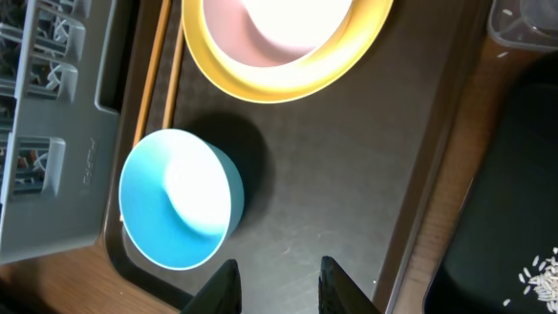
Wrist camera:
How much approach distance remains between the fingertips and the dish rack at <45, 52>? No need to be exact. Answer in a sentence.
The forward offset of the dish rack at <45, 52> from the gripper's fingertips along the tool axis is 8 inches.
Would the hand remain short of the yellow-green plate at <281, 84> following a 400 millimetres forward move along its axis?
no
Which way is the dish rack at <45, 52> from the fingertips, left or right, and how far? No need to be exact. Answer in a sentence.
The lateral shift required before the jaws line up with the dish rack at <45, 52> is 8 inches to the left.
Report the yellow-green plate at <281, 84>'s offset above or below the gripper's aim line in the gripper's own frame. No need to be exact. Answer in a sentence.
The TCP, moving up or down in the end effector's frame to center on the yellow-green plate at <281, 84>, needs to go 1 inch up.
